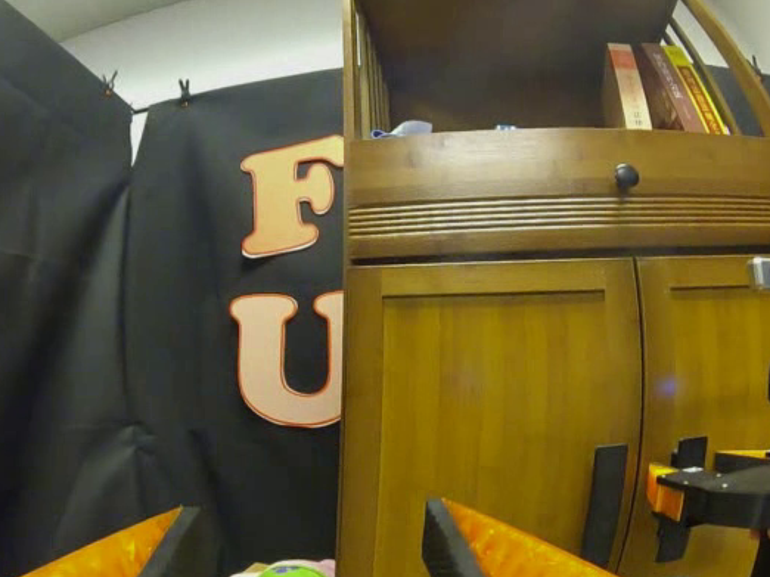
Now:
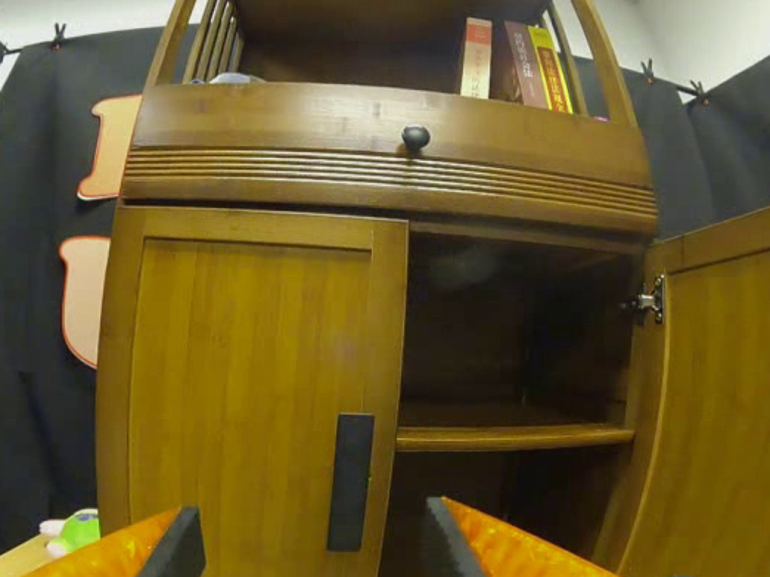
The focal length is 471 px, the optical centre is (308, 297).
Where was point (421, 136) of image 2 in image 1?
[629, 174]
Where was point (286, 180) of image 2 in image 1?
[511, 229]
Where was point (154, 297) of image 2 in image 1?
[399, 354]
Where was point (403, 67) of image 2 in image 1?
[550, 98]
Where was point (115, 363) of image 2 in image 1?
[364, 421]
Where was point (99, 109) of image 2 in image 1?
[248, 165]
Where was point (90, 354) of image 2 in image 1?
[278, 411]
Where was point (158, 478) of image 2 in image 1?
[406, 528]
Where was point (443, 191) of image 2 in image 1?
[654, 226]
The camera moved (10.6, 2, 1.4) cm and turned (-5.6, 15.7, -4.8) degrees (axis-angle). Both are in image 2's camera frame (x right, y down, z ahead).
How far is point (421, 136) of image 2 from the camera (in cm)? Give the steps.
In image 1: (629, 174)
Lens distortion: too large to triangulate
Estimated depth ≈ 41.8 cm
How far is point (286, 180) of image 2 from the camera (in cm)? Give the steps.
In image 1: (511, 229)
Lens distortion: too large to triangulate
Estimated depth ≈ 43.1 cm
